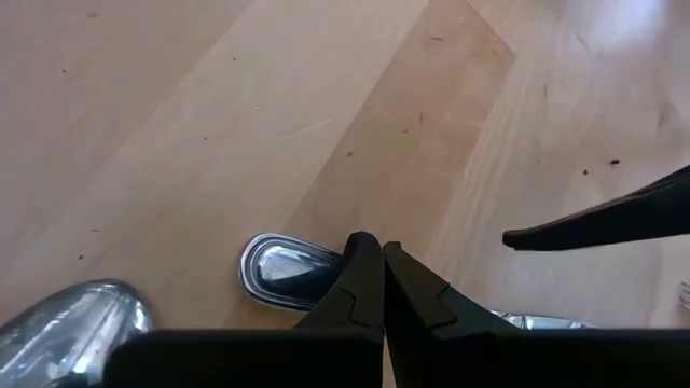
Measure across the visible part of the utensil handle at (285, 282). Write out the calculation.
Physical span ≈ 1.8 cm
Edge pixels: (278, 307), (298, 241)
Apparent span = sqrt((298 - 278)^2 + (307 - 241)^2) = 69 px
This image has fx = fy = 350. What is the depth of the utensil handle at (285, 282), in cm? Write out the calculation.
Distance = focal length * physical span / apparent span = 350 * 1.8 / 69 = 9.1 cm
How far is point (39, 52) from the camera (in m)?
0.073
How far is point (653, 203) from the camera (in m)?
0.088
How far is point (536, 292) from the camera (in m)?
0.135
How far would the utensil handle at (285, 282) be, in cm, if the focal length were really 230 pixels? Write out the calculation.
Distance = focal length * physical span / apparent span = 230 * 1.8 / 69 = 6.0 cm
